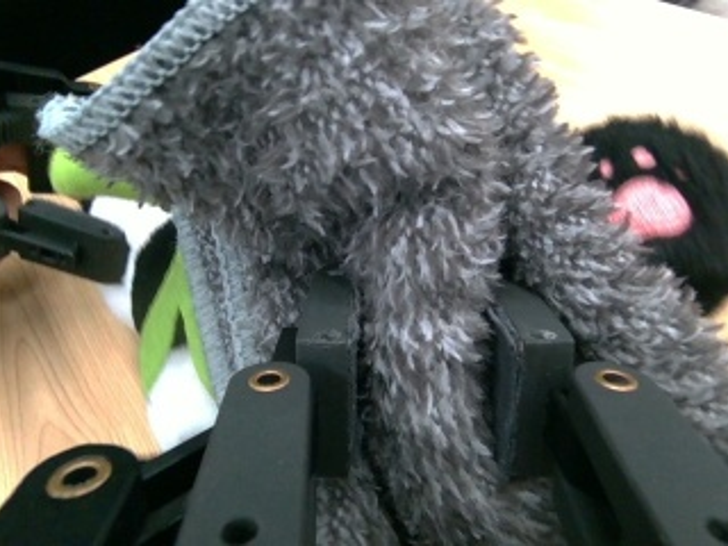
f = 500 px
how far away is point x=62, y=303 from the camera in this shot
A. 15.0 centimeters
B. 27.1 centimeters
B

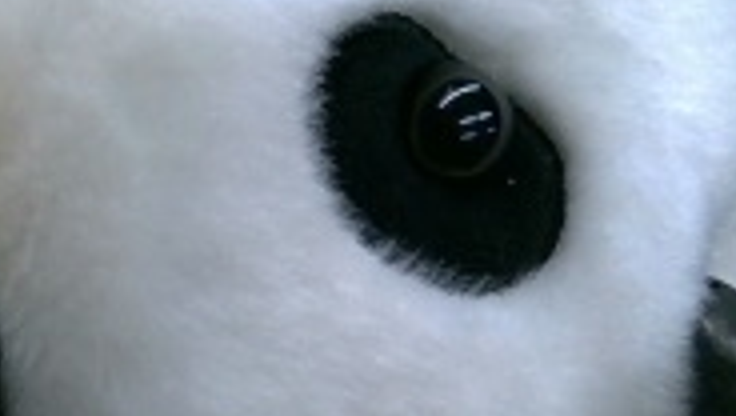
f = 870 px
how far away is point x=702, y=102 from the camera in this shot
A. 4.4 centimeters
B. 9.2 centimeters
B

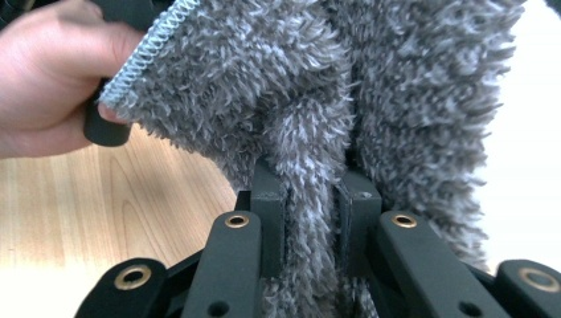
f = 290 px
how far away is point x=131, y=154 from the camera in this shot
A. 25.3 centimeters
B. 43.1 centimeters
A

